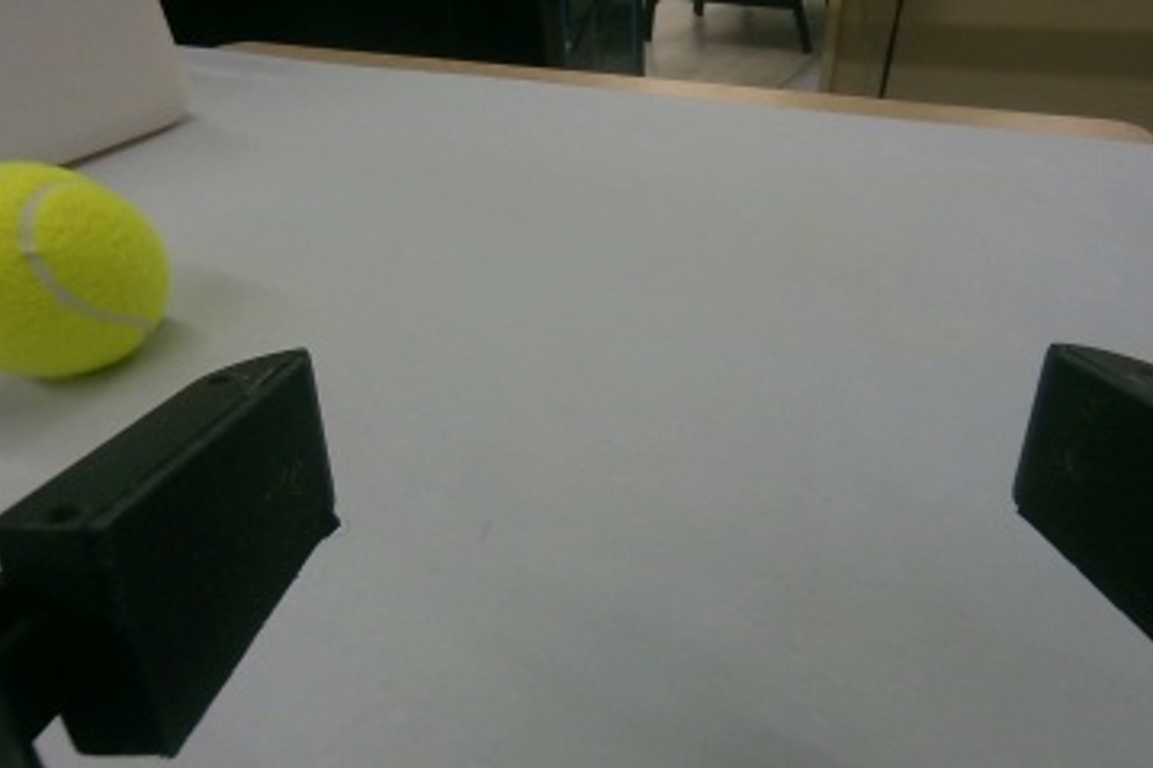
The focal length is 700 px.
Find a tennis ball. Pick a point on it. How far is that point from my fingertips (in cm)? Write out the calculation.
Where the fingertips would meet: at (677, 425), depth: about 11.2 cm
Tennis ball: at (52, 252), depth: about 19.6 cm
Forward = object depth - fingertip depth = 19.6 - 11.2 = 8.4 cm
Right of the fingertips: about -17.0 cm
Down from the fingertips: about -4.4 cm
Total distance = sqrt(forward^2 + right^2 + down^2) = sqrt(8.4^2 + (-17.0)^2 + (-4.4)^2) = 19.5 cm
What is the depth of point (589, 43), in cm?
197.7
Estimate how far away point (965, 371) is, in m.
0.20
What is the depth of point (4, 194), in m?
0.20
